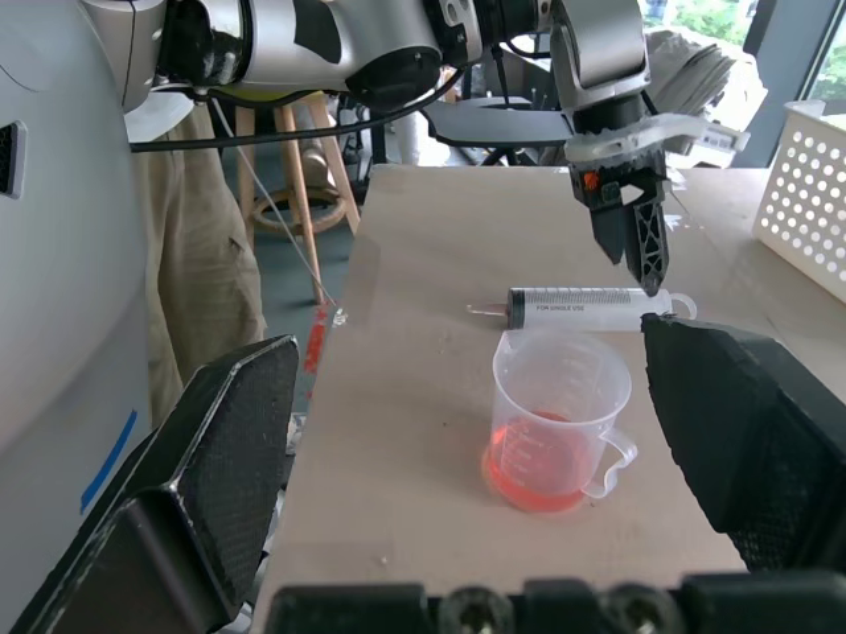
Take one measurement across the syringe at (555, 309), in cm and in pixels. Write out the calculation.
Physical size ≈ 20.3 cm
Edges: (468, 309), (695, 309)
Size in pixels = 695 − 468 = 227 px
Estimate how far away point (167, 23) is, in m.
0.301
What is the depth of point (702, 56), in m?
1.067
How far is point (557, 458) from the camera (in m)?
0.281
